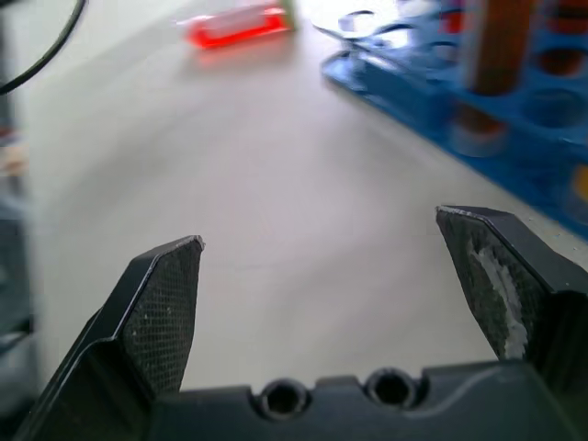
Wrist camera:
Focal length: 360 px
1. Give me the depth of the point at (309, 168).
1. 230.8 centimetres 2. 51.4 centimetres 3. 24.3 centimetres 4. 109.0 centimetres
3. 24.3 centimetres
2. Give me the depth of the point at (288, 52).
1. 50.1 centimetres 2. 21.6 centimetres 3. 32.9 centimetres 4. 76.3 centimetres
3. 32.9 centimetres
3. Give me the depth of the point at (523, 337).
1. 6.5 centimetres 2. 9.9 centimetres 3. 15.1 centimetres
1. 6.5 centimetres
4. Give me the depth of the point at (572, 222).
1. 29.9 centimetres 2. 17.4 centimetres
2. 17.4 centimetres
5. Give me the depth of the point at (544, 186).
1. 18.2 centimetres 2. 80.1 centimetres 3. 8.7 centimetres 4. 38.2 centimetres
1. 18.2 centimetres
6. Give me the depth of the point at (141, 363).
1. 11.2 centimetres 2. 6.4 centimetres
2. 6.4 centimetres
